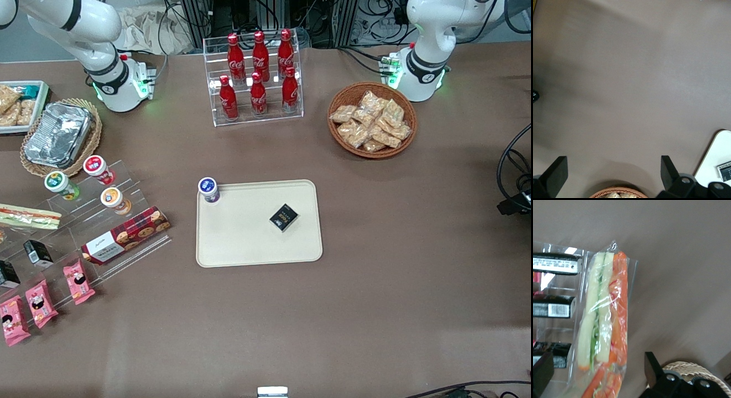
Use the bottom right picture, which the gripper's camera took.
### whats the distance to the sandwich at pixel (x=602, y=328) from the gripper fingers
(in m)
Around 0.031 m, I'd say.

